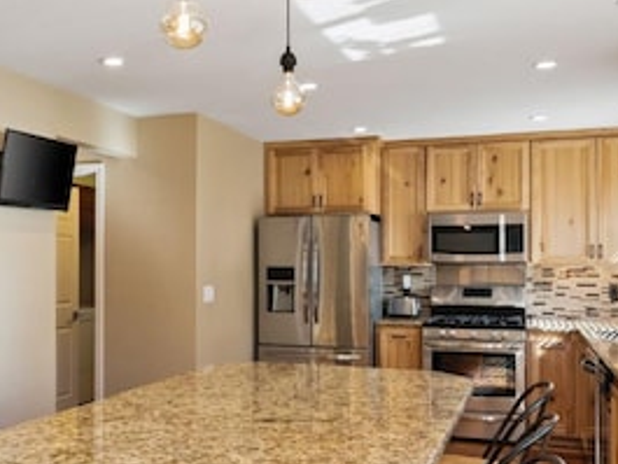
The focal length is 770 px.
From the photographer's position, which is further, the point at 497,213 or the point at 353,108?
the point at 497,213

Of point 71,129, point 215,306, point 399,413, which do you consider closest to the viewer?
point 399,413

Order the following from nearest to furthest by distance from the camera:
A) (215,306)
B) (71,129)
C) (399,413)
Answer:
(399,413) < (71,129) < (215,306)

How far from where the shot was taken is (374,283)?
591cm

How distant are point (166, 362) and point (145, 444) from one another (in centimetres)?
317

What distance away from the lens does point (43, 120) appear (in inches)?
158

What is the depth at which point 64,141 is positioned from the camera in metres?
4.22

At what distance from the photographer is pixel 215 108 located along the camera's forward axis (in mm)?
4750

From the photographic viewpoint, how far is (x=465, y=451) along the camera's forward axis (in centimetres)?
545

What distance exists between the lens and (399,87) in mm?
4382

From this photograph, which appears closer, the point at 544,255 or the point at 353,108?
the point at 353,108

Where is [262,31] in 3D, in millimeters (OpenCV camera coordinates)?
(-208, -842, 3255)

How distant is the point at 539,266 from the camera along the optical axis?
6.37 m

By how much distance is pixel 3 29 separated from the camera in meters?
3.13

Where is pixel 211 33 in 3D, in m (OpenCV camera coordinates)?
(-0.43, -0.84, 3.26)

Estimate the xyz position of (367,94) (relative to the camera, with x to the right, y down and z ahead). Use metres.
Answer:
(0.32, -0.79, 4.54)

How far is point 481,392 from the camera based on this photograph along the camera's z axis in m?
5.66

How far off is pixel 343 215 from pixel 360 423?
3.85m

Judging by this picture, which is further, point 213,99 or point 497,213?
point 497,213

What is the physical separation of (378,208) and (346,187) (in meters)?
0.38

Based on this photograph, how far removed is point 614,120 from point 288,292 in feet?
8.38

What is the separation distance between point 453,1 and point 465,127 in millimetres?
2867

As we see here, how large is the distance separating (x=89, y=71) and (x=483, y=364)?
11.5ft
